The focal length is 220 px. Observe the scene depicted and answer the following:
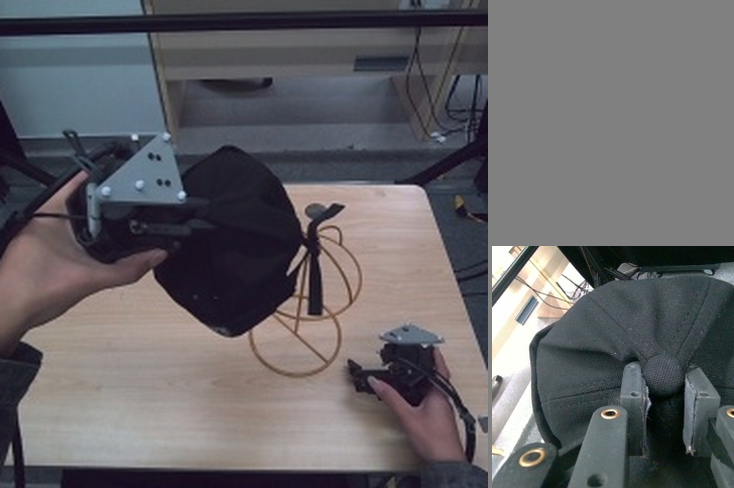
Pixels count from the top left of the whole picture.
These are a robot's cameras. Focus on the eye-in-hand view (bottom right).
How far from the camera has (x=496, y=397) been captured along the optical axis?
1.882m

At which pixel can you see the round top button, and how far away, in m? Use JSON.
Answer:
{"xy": [665, 373], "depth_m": 0.091}

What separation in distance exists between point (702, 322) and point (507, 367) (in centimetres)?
213.9

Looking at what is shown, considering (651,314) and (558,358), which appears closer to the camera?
(651,314)

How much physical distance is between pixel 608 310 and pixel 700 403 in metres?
0.083

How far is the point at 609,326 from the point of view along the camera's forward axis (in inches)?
4.94

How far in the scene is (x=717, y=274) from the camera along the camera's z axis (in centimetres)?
139.2

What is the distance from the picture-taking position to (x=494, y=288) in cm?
104.8

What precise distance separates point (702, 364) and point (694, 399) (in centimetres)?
3.2

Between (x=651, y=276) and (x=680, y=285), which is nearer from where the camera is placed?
(x=680, y=285)

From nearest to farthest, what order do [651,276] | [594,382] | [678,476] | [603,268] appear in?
[678,476] → [594,382] → [603,268] → [651,276]

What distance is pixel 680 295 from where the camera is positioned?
124 millimetres

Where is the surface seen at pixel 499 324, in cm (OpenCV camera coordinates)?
(-69.0, -26.4, 142.7)

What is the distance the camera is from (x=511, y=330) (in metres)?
1.497

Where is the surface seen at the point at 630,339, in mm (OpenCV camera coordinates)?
(9, -14, 111)

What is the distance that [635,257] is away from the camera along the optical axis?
157.9 centimetres

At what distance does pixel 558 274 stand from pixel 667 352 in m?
1.795

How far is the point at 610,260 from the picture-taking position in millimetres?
1593
